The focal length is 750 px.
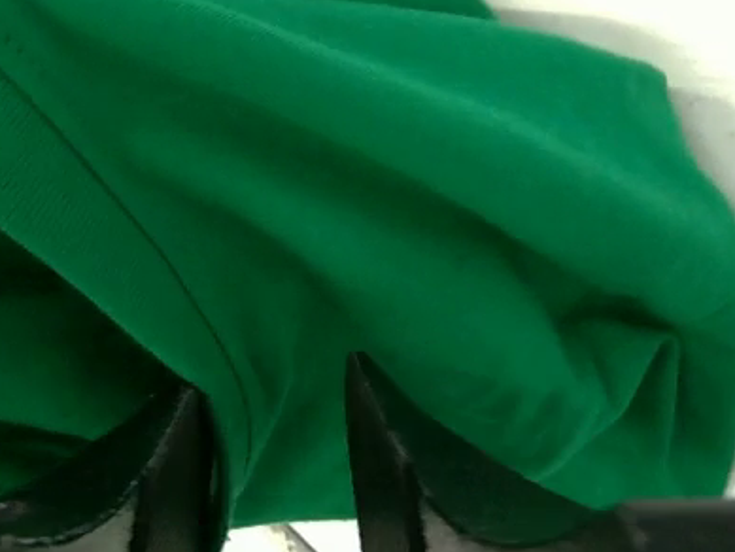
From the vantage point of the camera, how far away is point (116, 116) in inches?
4.42

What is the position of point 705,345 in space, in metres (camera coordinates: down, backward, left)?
(0.017, -0.194, -0.084)

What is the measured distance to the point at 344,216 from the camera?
0.14 m

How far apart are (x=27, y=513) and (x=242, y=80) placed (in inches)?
2.90

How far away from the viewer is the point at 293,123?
12.9cm

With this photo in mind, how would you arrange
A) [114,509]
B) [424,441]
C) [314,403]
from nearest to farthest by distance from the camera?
1. [114,509]
2. [424,441]
3. [314,403]

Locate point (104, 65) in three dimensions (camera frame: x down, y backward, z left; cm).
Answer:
(-3.2, -10.9, 4.0)

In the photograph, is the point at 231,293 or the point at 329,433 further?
the point at 329,433

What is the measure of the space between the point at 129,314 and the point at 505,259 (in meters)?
0.08

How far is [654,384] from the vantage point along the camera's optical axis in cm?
19.8

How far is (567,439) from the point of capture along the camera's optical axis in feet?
0.58

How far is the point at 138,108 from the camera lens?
4.50 inches

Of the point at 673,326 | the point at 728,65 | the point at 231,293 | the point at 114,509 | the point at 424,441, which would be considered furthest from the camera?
the point at 728,65

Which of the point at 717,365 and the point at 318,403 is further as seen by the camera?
the point at 717,365

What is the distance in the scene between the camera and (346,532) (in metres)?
0.32

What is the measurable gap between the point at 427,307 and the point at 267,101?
0.05 metres

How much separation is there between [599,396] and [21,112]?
0.463 ft

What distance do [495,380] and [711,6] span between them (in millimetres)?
133

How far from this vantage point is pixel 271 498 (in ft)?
0.50

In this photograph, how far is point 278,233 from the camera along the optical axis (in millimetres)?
133

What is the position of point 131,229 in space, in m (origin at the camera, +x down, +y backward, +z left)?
(-0.007, -0.113, 0.037)

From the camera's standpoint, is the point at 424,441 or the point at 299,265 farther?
the point at 299,265
